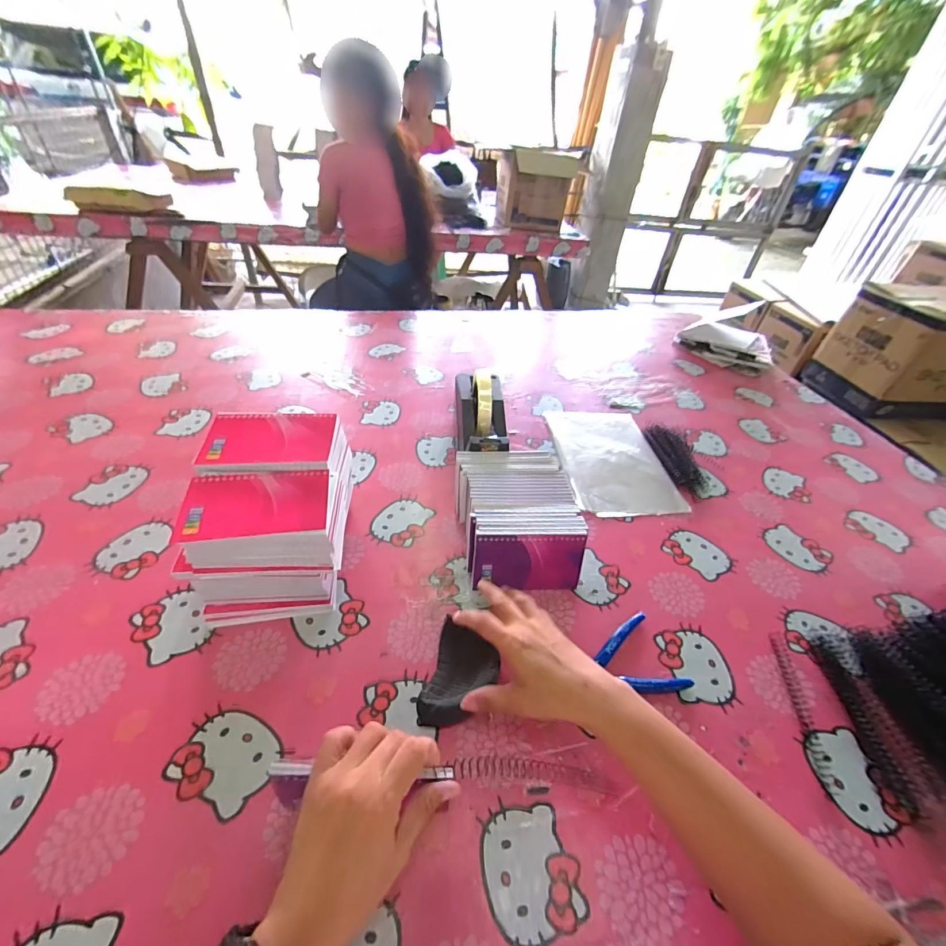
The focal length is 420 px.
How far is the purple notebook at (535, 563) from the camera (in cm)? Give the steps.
Edge pixels: (471, 563), (582, 563)
Actual span ~ 13.1 cm
Apparent span = 582 - 471 = 111 px
Distance from the camera = focal length * actual span / apparent span = 420 * 13.1 / 111 = 49.6 cm
